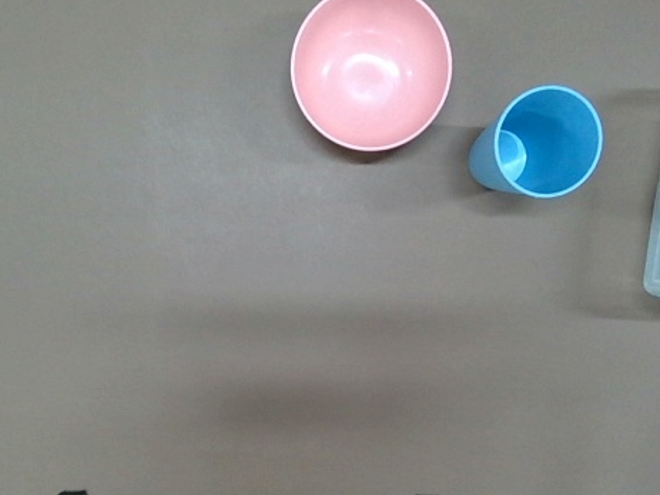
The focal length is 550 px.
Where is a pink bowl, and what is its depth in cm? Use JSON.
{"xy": [369, 64], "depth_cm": 49.9}
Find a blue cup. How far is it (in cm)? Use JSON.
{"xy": [540, 147], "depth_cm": 49.8}
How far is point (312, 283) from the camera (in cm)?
54.1
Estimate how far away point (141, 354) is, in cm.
54.9
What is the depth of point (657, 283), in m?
0.522
